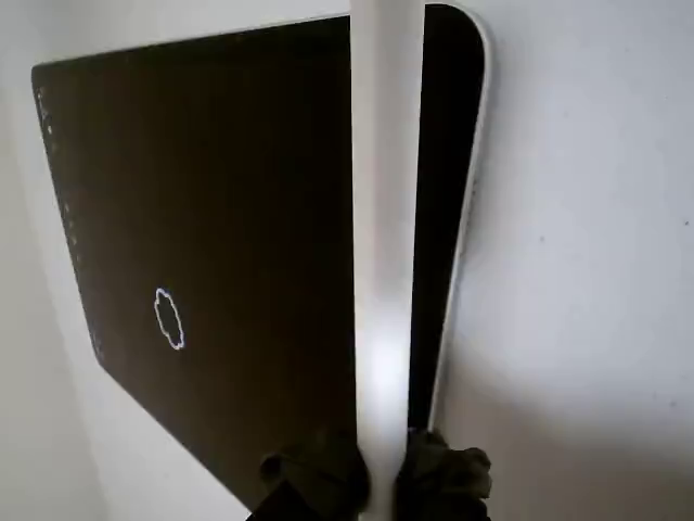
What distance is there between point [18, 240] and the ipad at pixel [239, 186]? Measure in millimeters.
The distance is about 346 mm.
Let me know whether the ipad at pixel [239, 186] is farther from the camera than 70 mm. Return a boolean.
True
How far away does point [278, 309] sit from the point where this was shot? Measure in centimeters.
That's 12.6 cm.
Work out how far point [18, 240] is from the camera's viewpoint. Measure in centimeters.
35.5 cm.
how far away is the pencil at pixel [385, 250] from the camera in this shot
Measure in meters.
It's about 0.068 m away.
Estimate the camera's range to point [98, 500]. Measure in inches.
The camera is 18.0 in from point [98, 500].
